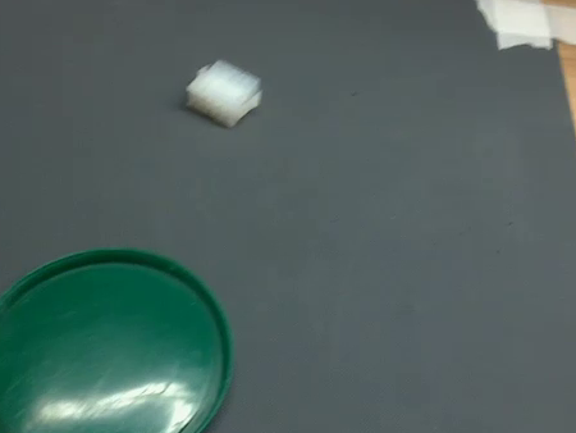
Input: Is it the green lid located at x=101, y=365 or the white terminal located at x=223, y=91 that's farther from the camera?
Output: the white terminal
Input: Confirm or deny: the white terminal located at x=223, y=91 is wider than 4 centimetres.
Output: no
